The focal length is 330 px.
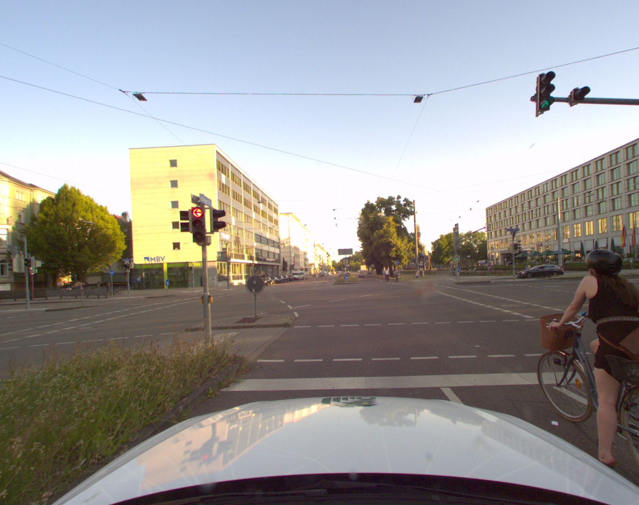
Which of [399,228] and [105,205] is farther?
[399,228]

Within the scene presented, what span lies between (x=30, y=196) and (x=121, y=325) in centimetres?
5683

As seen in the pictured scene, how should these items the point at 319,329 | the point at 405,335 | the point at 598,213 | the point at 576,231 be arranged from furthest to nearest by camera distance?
the point at 576,231 > the point at 598,213 > the point at 319,329 > the point at 405,335

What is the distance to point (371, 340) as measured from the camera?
24.6 ft

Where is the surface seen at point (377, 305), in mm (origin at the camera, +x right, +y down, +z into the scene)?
(2663, 2362, 14775)

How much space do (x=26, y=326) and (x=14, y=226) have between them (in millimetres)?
48707

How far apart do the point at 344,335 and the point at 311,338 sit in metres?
0.86

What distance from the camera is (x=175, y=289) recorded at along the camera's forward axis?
4882cm

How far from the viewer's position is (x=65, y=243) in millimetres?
47183

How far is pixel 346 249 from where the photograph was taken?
46.3 meters

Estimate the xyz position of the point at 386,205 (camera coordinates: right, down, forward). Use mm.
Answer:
(13749, -9122, 66682)

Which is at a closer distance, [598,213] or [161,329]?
[161,329]

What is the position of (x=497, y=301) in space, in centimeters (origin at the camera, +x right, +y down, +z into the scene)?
(816, 218, 1448)

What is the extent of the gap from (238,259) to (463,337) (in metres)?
60.0

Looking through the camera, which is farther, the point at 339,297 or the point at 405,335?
the point at 339,297

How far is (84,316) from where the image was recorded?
17.4 meters

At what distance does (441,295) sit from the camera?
1788 centimetres

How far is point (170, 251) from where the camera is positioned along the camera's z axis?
55629mm

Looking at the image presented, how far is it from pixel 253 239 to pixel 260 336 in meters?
68.8

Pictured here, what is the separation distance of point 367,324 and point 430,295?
31.4 ft

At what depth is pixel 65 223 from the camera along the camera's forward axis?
1923 inches

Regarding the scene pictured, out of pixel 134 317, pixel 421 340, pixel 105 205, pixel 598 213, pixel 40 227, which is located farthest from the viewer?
pixel 598 213

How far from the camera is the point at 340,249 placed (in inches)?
1824
